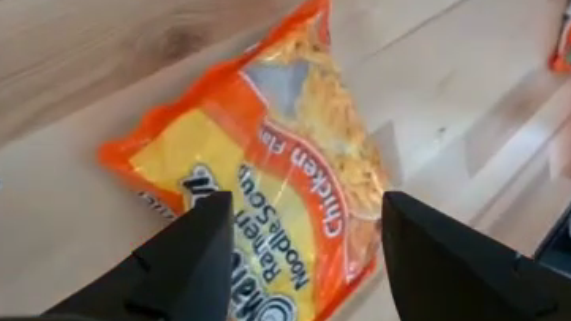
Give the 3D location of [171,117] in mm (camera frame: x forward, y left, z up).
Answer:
(183, 41, 16)

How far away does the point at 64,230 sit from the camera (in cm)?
18.2

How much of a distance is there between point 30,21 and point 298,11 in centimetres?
12.4

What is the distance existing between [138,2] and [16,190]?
79mm

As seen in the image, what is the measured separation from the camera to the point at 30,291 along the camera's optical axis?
0.584ft

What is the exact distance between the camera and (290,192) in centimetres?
21.3

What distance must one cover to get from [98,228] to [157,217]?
0.03 m

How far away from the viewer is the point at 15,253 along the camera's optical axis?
171mm

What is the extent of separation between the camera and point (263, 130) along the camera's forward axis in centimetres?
20.1

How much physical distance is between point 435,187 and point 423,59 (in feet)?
0.33

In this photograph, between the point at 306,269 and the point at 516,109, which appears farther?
the point at 516,109

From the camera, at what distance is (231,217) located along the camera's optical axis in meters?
0.10

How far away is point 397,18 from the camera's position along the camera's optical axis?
302mm

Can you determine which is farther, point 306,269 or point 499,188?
point 499,188

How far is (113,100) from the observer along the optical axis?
185 mm

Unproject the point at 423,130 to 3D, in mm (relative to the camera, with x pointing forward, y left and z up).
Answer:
(353, -93, 21)

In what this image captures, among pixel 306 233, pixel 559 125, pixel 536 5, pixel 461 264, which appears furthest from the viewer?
pixel 559 125

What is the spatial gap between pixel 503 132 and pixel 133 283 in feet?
1.43

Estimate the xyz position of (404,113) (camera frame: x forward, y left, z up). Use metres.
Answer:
(0.330, -0.075, 0.031)

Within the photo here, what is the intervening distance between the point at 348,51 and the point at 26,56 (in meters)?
0.17

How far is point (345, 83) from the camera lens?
0.28 m

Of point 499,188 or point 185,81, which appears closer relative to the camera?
point 185,81

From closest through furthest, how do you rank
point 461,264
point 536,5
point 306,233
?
point 461,264
point 306,233
point 536,5
